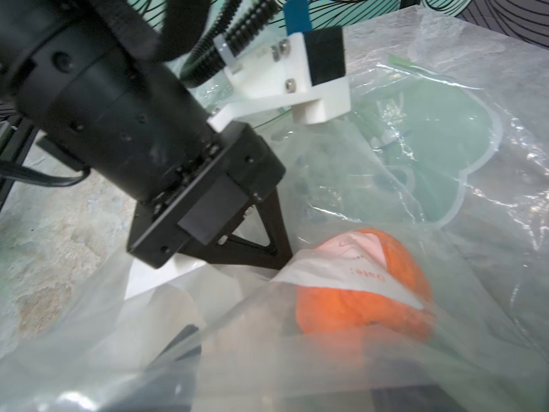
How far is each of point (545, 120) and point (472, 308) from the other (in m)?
0.23

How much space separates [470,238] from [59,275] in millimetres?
339

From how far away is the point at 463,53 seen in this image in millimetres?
342

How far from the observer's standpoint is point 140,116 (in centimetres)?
9.2

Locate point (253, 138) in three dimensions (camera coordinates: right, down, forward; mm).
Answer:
(-8, -25, 94)

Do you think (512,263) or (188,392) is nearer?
(188,392)

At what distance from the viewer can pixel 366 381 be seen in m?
0.11

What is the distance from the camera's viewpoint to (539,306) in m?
0.14

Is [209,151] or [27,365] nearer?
[209,151]

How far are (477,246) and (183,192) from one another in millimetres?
202

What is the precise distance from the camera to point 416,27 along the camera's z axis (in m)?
0.42

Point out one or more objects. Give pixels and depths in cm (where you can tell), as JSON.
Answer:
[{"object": "clear zip-top bag", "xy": [255, 321]}, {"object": "white label", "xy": [344, 275]}, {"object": "orange", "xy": [358, 307], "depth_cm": 11.7}]

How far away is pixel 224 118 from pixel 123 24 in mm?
46

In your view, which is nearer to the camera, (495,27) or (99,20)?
(99,20)

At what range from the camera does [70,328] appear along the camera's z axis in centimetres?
17.6

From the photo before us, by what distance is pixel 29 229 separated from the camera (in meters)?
0.24

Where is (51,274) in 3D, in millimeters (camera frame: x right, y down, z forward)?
(-196, 56, 206)

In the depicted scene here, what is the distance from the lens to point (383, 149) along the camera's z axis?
23.0cm
